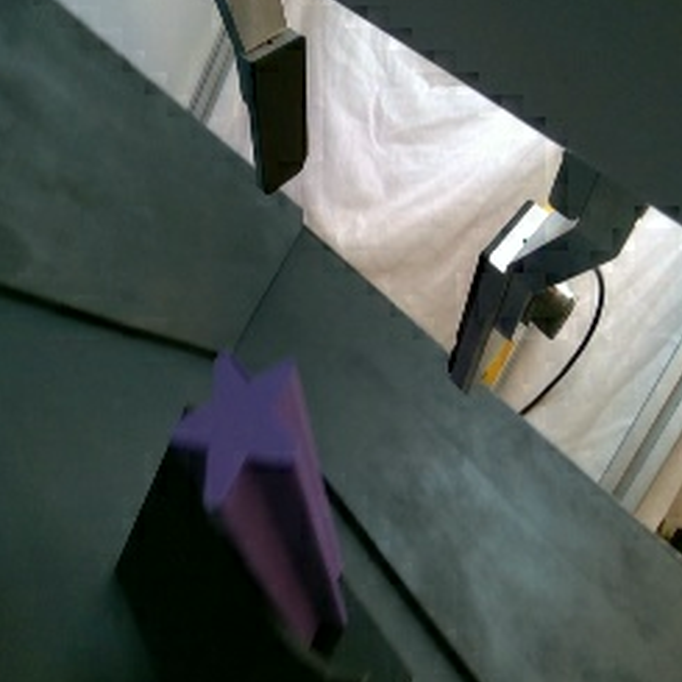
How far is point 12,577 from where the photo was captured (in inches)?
7.08

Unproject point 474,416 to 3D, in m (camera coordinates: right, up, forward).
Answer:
(0.142, -0.060, 0.464)

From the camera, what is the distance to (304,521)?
15.8 centimetres

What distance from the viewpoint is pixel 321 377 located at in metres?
0.492

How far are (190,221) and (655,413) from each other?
1.697 feet

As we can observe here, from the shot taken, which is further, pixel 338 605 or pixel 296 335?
pixel 296 335

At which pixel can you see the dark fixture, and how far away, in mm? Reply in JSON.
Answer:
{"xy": [196, 583], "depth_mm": 187}

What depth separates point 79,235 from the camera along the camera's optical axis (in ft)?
1.210

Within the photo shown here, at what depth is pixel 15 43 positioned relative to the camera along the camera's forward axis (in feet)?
1.133

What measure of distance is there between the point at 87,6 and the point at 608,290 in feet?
3.016

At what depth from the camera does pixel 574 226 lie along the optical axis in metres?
0.097

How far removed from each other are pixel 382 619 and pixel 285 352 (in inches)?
10.09

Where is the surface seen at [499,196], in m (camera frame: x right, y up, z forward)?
(0.209, 0.143, 0.573)

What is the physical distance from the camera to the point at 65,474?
0.237 meters

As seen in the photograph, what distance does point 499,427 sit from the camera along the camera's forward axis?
457 millimetres

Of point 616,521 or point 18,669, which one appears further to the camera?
point 616,521

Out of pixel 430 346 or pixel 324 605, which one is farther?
pixel 430 346

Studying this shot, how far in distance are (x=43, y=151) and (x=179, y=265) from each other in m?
0.140
